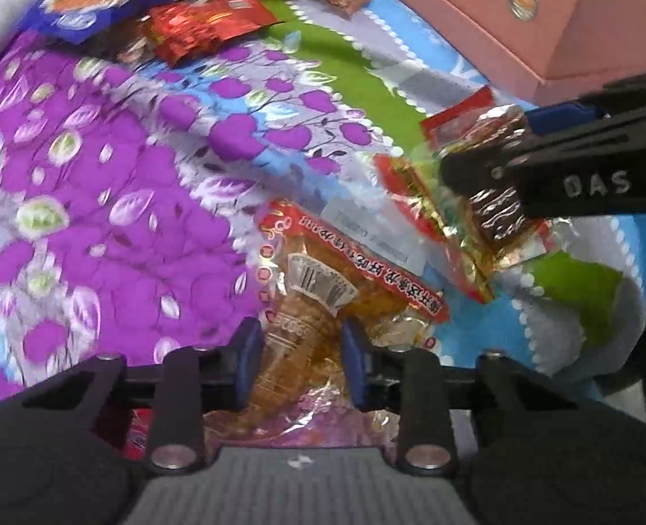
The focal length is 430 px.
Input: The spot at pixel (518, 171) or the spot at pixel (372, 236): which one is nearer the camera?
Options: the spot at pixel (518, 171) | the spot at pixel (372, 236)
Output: the spot at pixel (518, 171)
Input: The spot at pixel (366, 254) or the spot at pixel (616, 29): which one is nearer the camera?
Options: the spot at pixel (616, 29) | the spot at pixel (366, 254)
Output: the spot at pixel (366, 254)
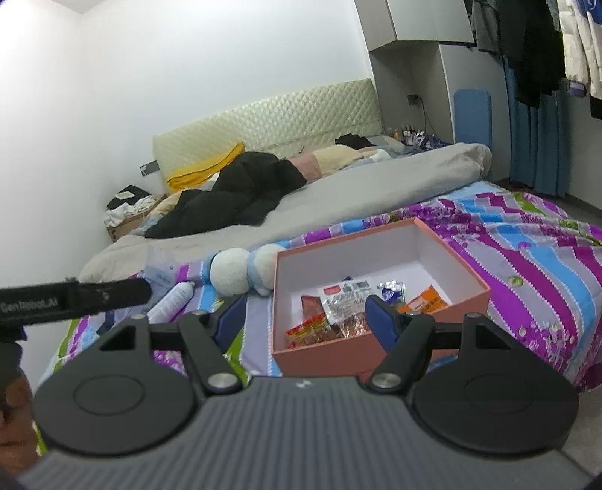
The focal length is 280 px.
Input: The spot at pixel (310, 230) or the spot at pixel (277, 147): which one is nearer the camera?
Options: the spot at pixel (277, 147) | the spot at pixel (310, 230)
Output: the spot at pixel (310, 230)
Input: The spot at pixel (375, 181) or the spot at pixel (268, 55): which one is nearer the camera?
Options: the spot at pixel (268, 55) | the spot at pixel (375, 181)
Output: the spot at pixel (375, 181)
